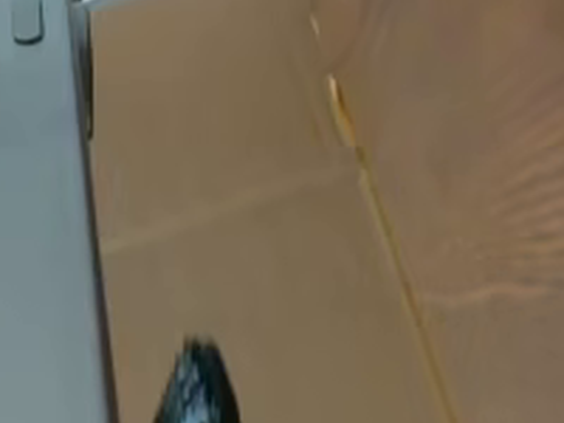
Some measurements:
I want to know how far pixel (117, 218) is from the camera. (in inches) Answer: Approximately 31.5 inches.
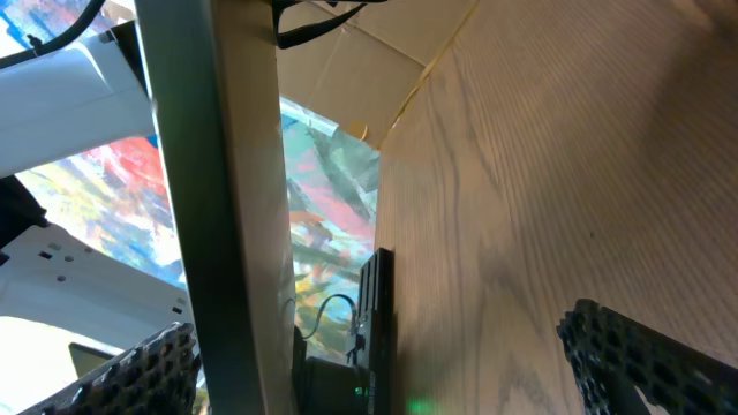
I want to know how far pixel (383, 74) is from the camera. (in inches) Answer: Approximately 28.7 inches.
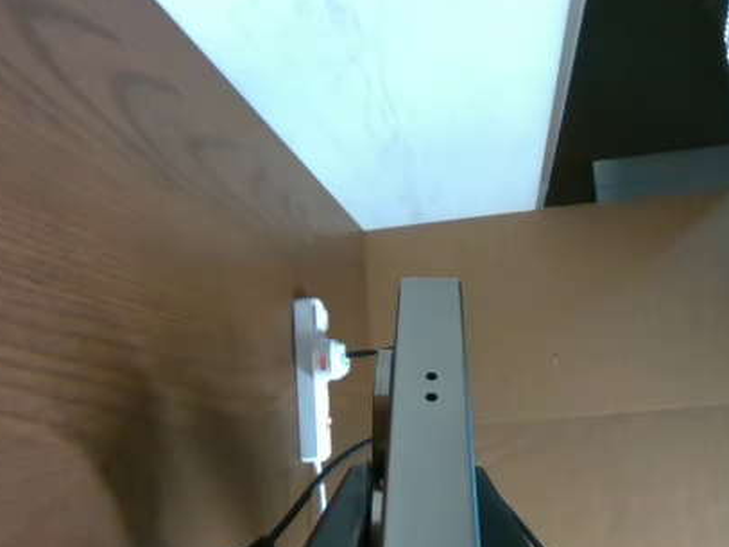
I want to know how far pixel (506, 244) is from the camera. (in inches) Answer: Approximately 45.3 inches.
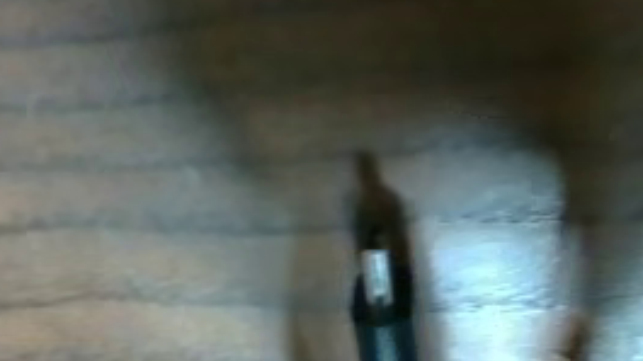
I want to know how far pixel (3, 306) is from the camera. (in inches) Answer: Approximately 3.9 inches.
